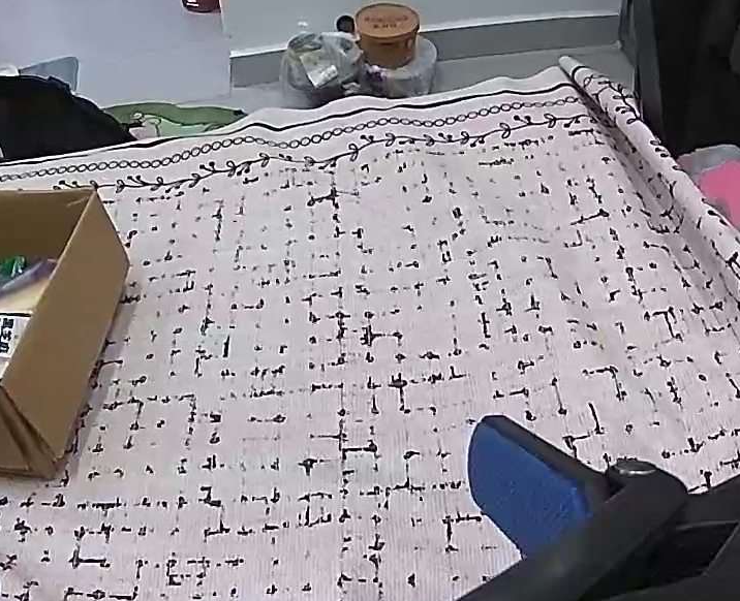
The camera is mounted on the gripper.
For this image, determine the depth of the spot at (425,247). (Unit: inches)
~22.5 inches
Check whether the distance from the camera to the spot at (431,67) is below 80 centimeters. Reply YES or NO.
NO
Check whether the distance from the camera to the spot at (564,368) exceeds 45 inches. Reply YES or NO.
NO
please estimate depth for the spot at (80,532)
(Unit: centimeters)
~41.7 centimeters
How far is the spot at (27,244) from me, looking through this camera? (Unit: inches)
~21.6 inches
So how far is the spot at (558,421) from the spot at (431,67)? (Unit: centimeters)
~117.2 centimeters
